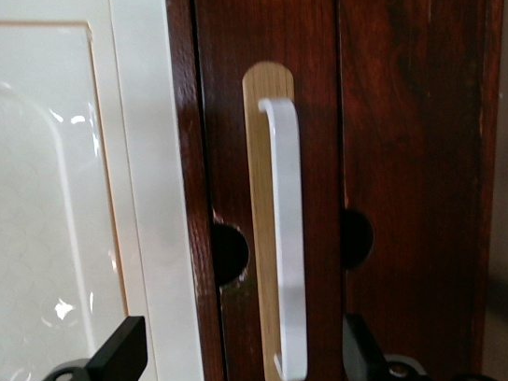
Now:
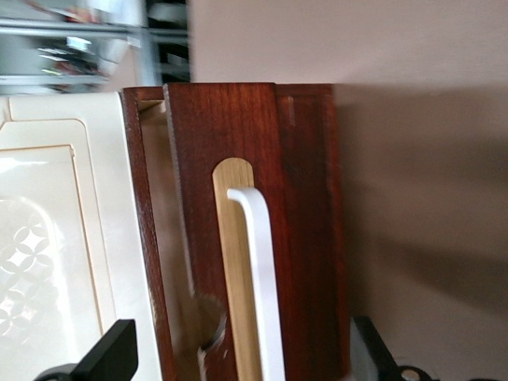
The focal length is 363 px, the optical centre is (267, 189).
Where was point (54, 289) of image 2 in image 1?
[64, 229]
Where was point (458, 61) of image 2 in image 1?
out of view
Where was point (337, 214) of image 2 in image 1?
[490, 173]
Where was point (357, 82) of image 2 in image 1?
out of view
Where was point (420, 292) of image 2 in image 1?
out of view
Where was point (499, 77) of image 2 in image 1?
out of view
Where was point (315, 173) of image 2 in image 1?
[459, 103]
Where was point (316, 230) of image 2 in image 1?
[450, 195]
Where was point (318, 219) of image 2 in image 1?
[457, 179]
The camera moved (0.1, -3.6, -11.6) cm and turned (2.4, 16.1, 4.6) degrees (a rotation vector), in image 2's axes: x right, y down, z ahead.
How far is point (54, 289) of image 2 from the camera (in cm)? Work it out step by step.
Match in image 1: (64, 229)
Lens distortion: small
Corrected for the turn = (64, 229) rotated by (-2.4, -16.1, -4.6) degrees = (-96, 281)
Shift in x = -96 - 54 = -150 px
Pixels from centre = -96 - 267 = -363 px
Depth = (focal length · move right - pixels from centre · move ahead) / shift = (363 · 0.1 - (-363) · (-11.6)) / (-150) = (36.3 - 4210.8) / (-150) = -4174.5 / (-150) = 27.8 cm
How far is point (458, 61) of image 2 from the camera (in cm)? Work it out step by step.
Match in image 1: out of view, so can't triangulate
Depth by eye ≈ 24.6 cm
